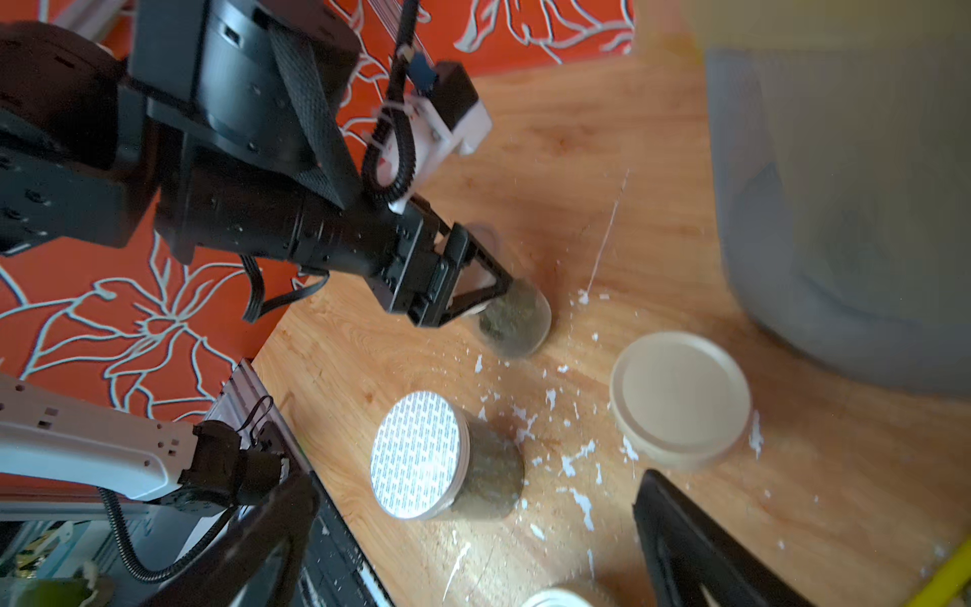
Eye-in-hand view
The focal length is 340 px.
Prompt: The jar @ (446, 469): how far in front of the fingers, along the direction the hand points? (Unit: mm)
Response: About 100 mm.

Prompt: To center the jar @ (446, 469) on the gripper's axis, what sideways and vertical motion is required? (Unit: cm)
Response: 2.1 cm left and 11.9 cm down.

